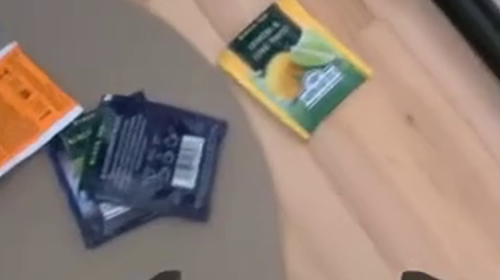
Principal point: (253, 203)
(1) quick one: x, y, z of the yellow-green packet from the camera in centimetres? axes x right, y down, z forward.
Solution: (2.4, -8.9, 31.9)
